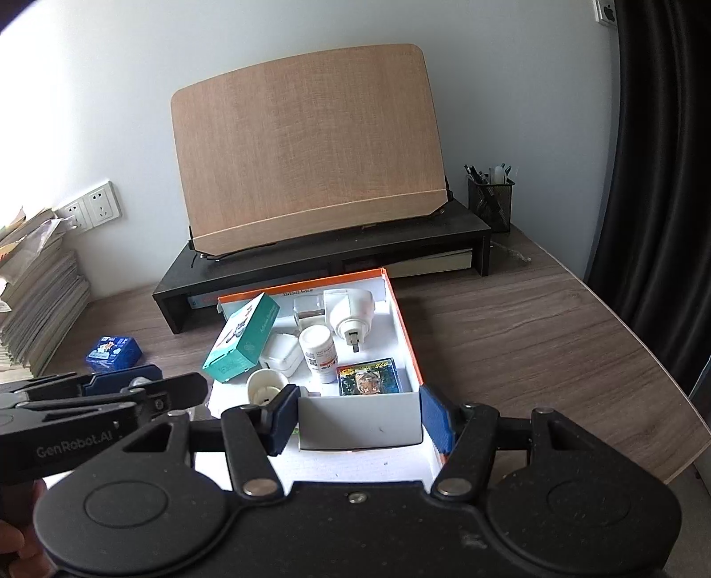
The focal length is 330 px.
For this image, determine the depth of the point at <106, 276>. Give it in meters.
Somewhere near 0.599 m.
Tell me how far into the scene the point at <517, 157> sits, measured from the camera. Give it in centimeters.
Looks like 56.6 cm.
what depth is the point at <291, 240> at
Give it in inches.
About 18.4 in.
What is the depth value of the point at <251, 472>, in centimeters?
About 6.1 cm from the camera.
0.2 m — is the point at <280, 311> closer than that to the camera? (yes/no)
No
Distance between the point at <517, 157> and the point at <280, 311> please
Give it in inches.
About 21.5 in apart.
